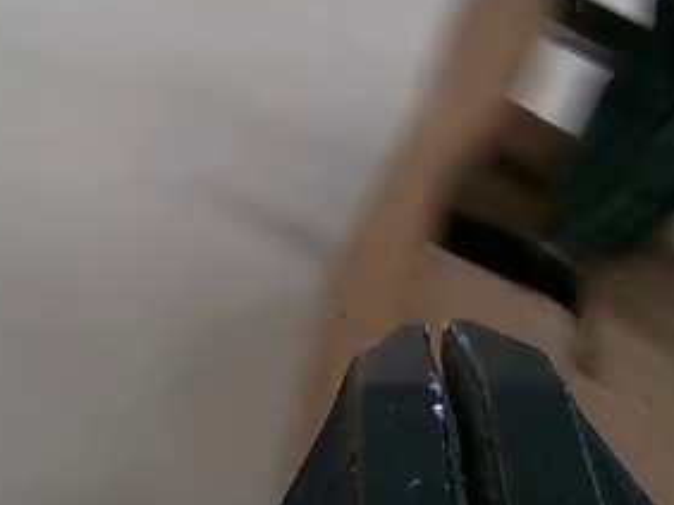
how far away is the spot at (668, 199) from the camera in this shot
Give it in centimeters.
17.0
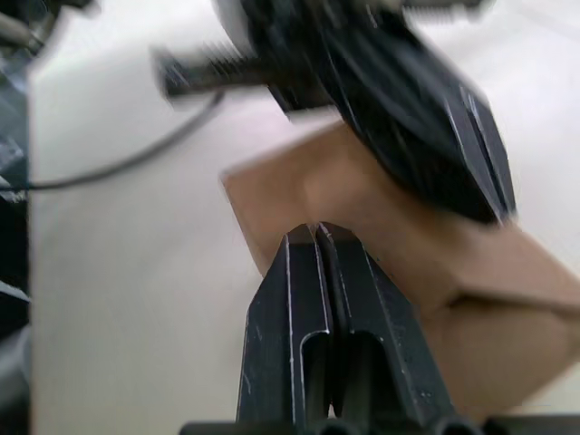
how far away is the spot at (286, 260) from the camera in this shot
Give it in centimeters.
7.3
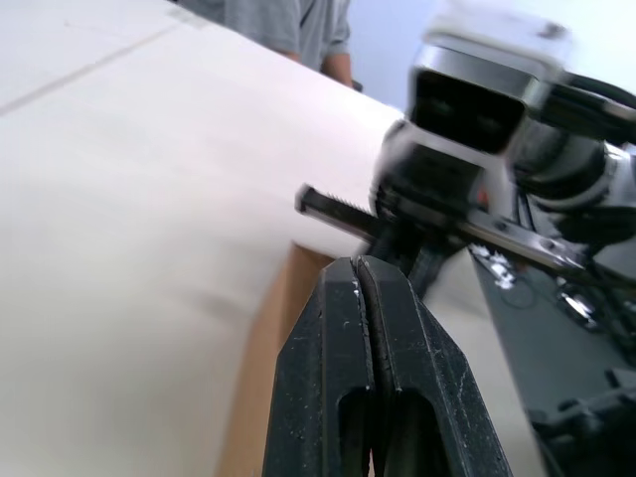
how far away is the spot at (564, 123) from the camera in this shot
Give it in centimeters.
15.5
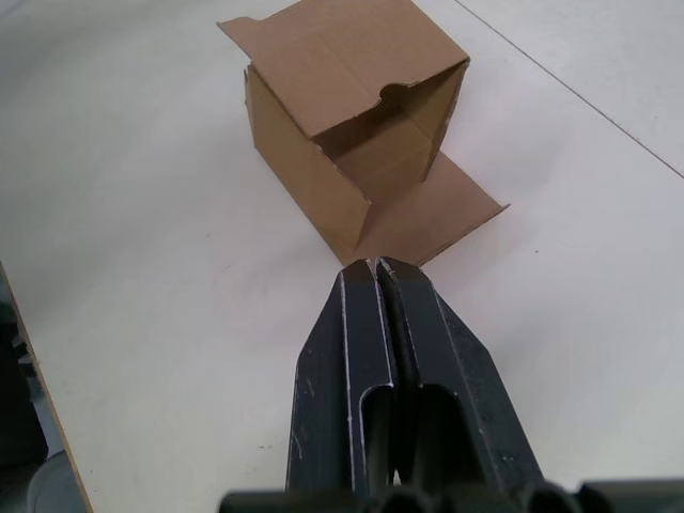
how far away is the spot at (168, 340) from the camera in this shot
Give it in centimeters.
22.4
